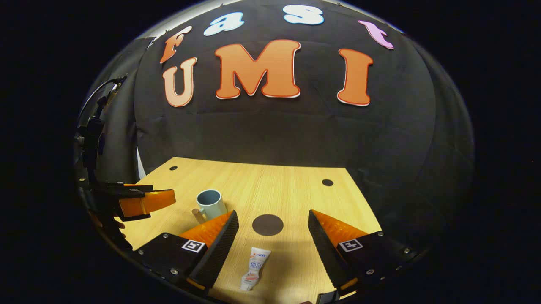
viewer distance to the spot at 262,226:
35 cm
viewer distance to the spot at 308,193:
49 cm
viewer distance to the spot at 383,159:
53 cm
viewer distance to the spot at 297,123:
57 cm
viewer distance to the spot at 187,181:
57 cm
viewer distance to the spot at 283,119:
57 cm
